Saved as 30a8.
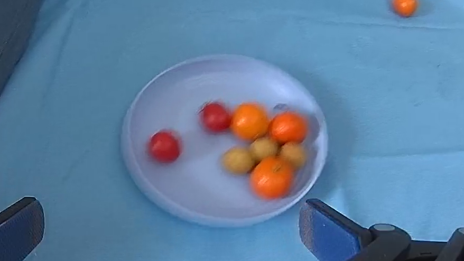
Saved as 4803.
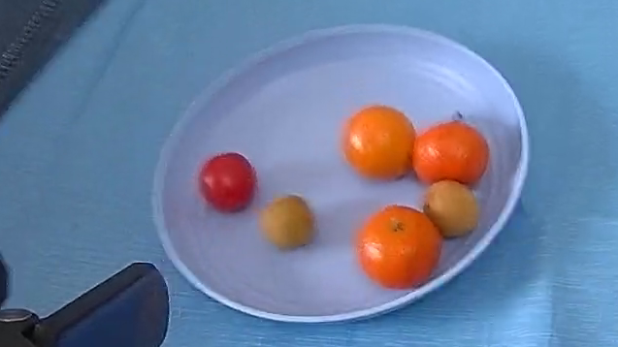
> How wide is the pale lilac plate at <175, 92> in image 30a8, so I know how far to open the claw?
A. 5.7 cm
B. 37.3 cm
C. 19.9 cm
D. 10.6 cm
C.
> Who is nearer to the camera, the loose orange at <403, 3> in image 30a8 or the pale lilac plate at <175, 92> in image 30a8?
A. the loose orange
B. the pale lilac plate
B.
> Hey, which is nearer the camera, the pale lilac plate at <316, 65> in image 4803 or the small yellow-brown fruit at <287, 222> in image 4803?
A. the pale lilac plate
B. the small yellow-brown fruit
B.
